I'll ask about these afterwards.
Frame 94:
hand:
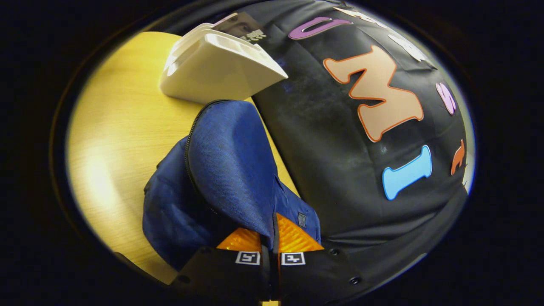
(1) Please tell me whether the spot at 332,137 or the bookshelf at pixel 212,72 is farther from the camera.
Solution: The spot at 332,137
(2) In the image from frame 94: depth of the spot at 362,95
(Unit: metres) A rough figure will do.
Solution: 0.33 meters
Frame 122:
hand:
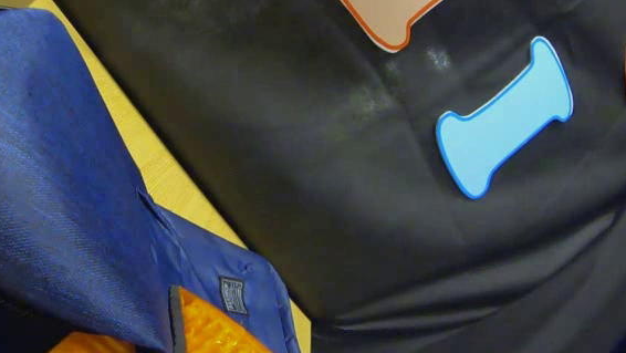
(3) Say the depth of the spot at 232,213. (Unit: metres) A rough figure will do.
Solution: 0.50 meters
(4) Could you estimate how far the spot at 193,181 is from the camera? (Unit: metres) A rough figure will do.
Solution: 0.48 meters
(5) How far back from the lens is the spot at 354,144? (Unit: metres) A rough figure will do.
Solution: 0.47 meters
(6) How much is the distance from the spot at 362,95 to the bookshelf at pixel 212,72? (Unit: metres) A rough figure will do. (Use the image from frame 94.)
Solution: 0.43 meters
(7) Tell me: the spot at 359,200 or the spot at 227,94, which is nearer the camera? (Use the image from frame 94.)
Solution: The spot at 227,94
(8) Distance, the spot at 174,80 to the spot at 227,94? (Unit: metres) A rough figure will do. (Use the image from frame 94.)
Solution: 0.12 meters
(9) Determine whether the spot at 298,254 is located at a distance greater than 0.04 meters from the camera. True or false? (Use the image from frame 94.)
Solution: True
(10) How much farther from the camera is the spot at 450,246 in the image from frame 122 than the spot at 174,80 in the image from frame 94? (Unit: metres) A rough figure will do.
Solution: 0.43 meters
